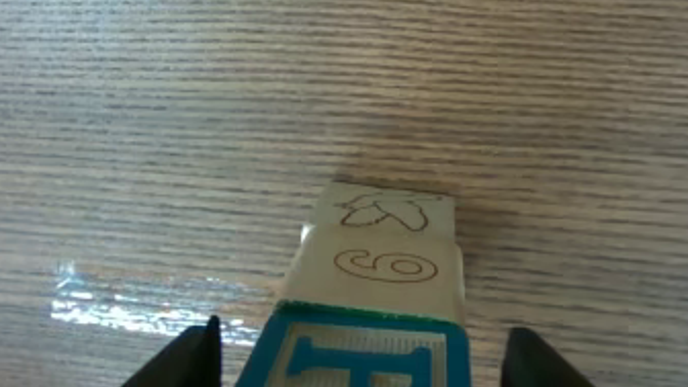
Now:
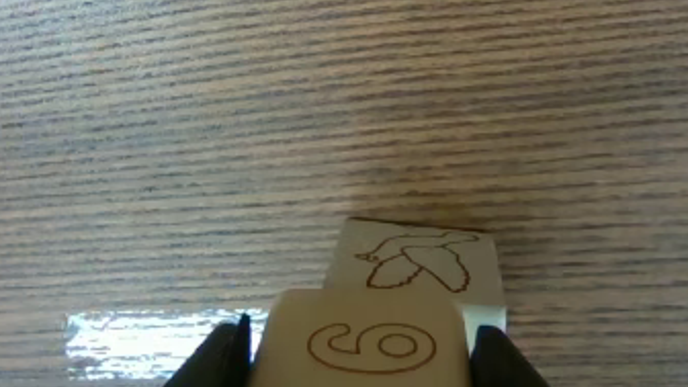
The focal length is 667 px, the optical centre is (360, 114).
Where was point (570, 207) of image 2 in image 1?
[496, 230]
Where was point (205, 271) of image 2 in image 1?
[186, 240]
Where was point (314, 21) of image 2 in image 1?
[309, 45]
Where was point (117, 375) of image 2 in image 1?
[94, 322]
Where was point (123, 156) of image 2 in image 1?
[134, 133]
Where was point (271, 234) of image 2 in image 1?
[246, 216]
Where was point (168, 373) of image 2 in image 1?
[139, 325]
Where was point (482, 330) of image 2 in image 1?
on the gripper
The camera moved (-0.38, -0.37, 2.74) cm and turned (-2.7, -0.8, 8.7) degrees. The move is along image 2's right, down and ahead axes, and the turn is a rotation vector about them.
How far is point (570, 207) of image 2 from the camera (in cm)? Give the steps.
In image 1: (496, 230)
Lens distortion: small
Corrected for the turn = (496, 230) rotated by (2.7, 0.8, -8.7) degrees = (518, 176)
Parallax in x = 518 − 570 = -52 px
Pixels from centre = 518 − 360 = 158 px
Depth = (focal length × move right − pixels from centre × move ahead) / parallax = (667 × (-0.38) − 158 × 2.74) / (-52) = (-253.46 − 432.92) / (-52) = -686.38 / (-52) = 13.2 cm
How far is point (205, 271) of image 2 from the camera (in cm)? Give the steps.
In image 1: (186, 240)
Lens distortion: small
Corrected for the turn = (186, 240) rotated by (2.7, 0.8, -8.7) degrees = (216, 231)
Parallax in y = 231 − 271 = -40 px
Pixels from centre = 231 − 114 = 117 px
Depth = (focal length × move down − pixels from centre × move ahead) / parallax = (667 × (-0.37) − 117 × 2.74) / (-40) = (-246.79 − 320.58) / (-40) = -567.37 / (-40) = 14.2 cm
